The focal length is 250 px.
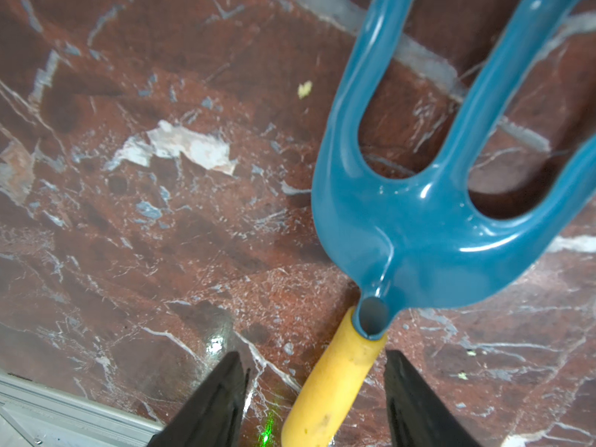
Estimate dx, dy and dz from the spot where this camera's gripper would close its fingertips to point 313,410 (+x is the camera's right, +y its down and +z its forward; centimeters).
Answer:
(0.1, 2.7, 1.5)

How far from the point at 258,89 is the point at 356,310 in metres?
0.08

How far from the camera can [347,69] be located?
0.210 ft

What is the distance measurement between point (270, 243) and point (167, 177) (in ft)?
0.15

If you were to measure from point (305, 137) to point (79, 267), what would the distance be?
0.467ft

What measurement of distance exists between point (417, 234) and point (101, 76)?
11.2cm

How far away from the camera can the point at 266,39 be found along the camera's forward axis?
0.224 feet

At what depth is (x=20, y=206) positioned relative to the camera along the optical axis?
128mm

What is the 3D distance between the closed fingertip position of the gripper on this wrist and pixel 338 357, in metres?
0.01

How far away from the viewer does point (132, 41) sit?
0.08 m

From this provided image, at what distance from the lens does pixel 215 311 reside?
0.13 metres

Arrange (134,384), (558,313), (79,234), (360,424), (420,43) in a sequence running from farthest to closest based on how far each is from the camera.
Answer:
(134,384) → (360,424) → (79,234) → (558,313) → (420,43)

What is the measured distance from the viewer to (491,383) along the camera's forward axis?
0.353 ft

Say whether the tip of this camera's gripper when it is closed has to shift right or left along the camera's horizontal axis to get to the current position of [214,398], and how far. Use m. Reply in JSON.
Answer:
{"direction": "left", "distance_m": 0.030}

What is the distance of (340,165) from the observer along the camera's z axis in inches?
2.86

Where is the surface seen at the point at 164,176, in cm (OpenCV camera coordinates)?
(-5.1, -1.7, 9.9)

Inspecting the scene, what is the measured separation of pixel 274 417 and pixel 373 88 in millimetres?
192

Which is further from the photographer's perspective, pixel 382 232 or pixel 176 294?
pixel 176 294

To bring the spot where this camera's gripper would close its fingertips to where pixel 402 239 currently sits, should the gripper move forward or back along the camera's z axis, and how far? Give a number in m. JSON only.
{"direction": "back", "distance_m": 0.019}

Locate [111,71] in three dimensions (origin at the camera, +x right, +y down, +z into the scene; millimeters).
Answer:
(-60, -46, 84)

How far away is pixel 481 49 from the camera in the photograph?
0.06m

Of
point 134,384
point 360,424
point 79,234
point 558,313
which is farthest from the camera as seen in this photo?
point 134,384

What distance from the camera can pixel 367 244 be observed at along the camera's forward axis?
0.08 m

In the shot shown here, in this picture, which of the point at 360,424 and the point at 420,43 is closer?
the point at 420,43

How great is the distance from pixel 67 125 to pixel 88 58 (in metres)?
0.03

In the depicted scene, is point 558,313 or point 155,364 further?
point 155,364

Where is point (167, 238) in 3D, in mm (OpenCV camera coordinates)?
(-57, 6, 114)
